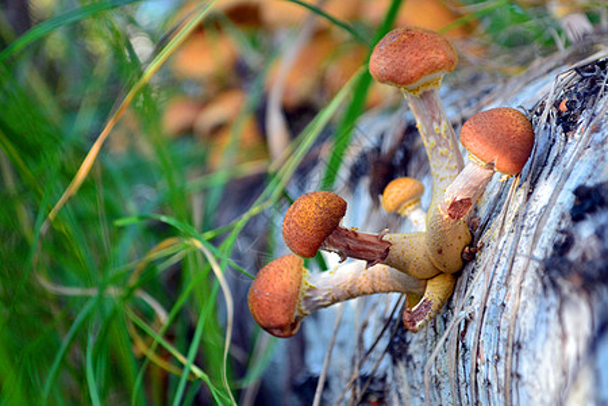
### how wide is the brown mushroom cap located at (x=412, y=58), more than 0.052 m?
no

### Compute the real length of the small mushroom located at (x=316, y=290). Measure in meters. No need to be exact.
roughly 0.05 m

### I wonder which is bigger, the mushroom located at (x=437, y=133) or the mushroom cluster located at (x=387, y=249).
the mushroom cluster

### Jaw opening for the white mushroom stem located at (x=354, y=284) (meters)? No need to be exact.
roughly 0.01 m

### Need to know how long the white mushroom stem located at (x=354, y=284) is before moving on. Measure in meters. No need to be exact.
roughly 0.04 m

